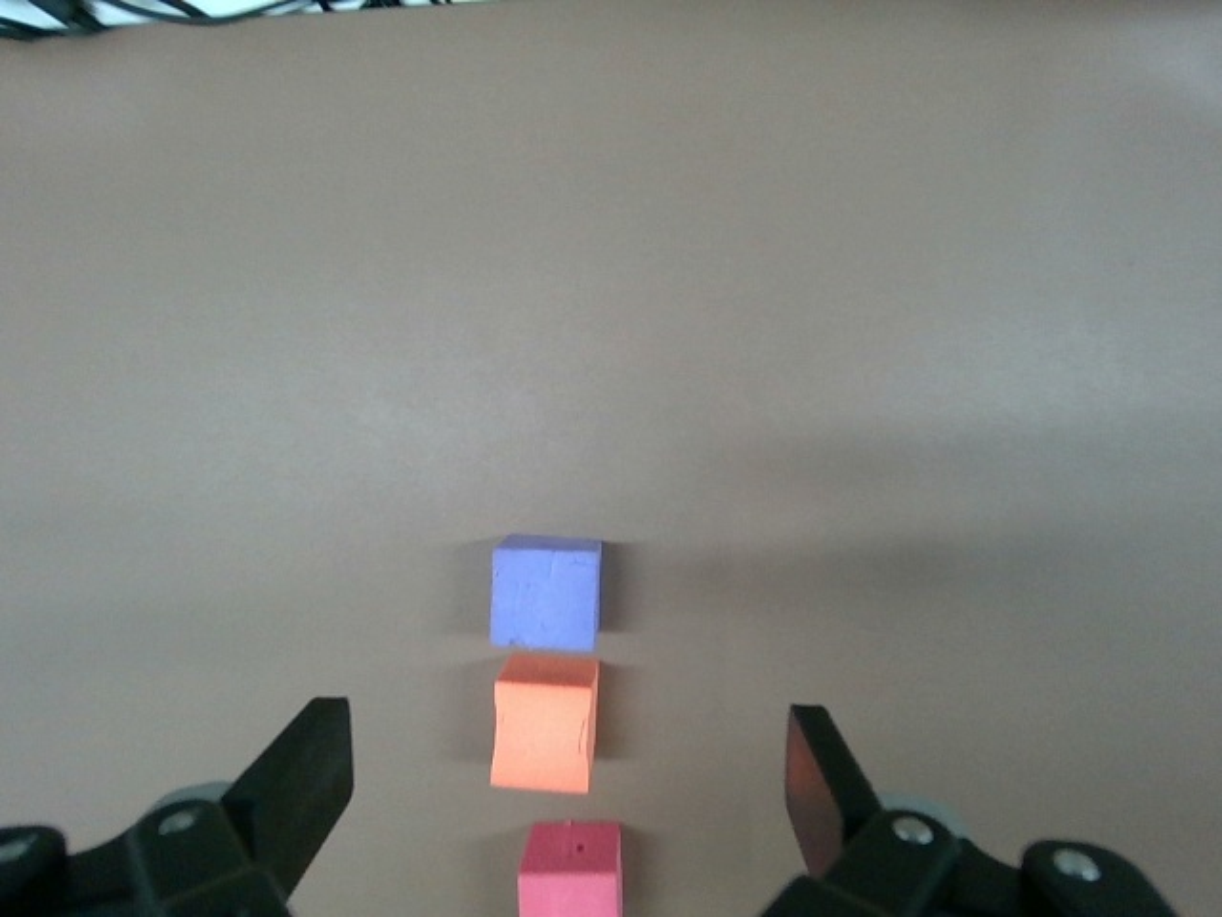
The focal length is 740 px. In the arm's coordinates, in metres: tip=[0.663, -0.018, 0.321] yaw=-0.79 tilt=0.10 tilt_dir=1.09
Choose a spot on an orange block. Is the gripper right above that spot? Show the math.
Orange block: pixel (547, 723)
Where the gripper would land: (617, 562)
Gap right in the image ≈ -0.041 m
Gap up in the image ≈ -0.087 m
Image right, in the arm's axes = (cos(yaw), sin(yaw)) = (cos(-0.79), sin(-0.79)) = (0.704, -0.710)
Image up, in the arm's axes = (-sin(yaw), cos(yaw)) = (0.710, 0.704)
Move = gap right × image right + gap up × image up = -0.041 × (0.704, -0.710) + (-0.087) × (0.710, 0.704) = (-0.091, -0.032) m
Target = tip + move = (0.663, -0.018) + (-0.091, -0.032) = (0.572, -0.050) m
Distance to move = √((-0.091)² + (-0.032)²) = 0.096 m
Lined up (within 0.02 m)? 0.096 ≥ 0.02, so no
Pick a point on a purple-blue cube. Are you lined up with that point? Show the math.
Purple-blue cube: pixel (547, 591)
Where the gripper would land: (617, 562)
Gap right in the image ≈ -0.040 m
Gap up in the image ≈ -0.010 m
Image right, in the arm's axes = (cos(yaw), sin(yaw)) = (cos(-0.79), sin(-0.79)) = (0.704, -0.710)
Image up, in the arm's axes = (-sin(yaw), cos(yaw)) = (0.710, 0.704)
Move = gap right × image right + gap up × image up = -0.040 × (0.704, -0.710) + (-0.010) × (0.710, 0.704) = (-0.035, 0.021) m
Target = tip + move = (0.663, -0.018) + (-0.035, 0.021) = (0.628, 0.003) m
Distance to move = √((-0.035)² + 0.021²) = 0.041 m
Lined up (within 0.02 m)? 0.041 ≥ 0.02, so no
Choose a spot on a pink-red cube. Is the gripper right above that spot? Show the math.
Pink-red cube: pixel (571, 870)
Where the gripper would land: (617, 562)
Gap right in the image ≈ -0.029 m
Gap up in the image ≈ -0.183 m
Image right, in the arm's axes = (cos(yaw), sin(yaw)) = (cos(-0.79), sin(-0.79)) = (0.704, -0.710)
Image up, in the arm's axes = (-sin(yaw), cos(yaw)) = (0.710, 0.704)
Move = gap right × image right + gap up × image up = -0.029 × (0.704, -0.710) + (-0.183) × (0.710, 0.704) = (-0.150, -0.108) m
Target = tip + move = (0.663, -0.018) + (-0.150, -0.108) = (0.513, -0.126) m
Distance to move = √((-0.150)² + (-0.108)²) = 0.185 m
Lined up (within 0.02 m)? 0.185 ≥ 0.02, so no
